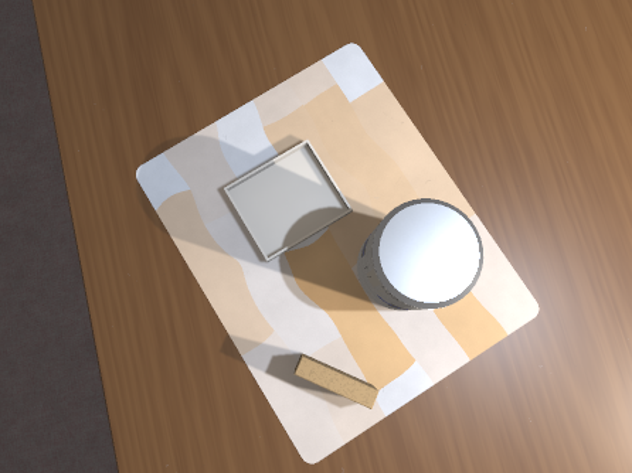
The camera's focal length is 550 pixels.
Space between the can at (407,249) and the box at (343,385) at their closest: 62 millimetres
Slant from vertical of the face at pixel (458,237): 90 deg
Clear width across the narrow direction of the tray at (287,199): 69 millimetres
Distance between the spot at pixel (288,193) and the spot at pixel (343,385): 167 millimetres
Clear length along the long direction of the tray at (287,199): 81 millimetres
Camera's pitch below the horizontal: 82 deg
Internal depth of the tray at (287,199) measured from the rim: 9 millimetres
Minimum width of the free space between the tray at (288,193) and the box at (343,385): 81 millimetres
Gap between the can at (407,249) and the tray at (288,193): 25 millimetres
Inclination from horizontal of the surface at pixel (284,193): 0 deg
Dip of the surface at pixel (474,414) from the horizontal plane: 0 deg
